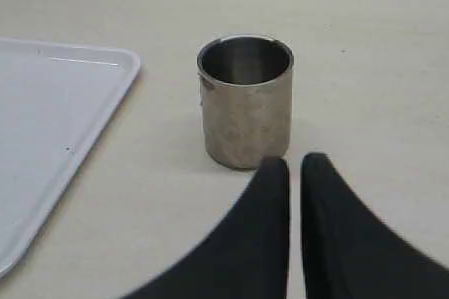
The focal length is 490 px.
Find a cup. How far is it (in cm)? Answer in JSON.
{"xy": [246, 102], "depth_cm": 33.8}
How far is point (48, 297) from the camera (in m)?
0.290
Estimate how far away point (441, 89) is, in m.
0.475
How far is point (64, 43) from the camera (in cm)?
52.1
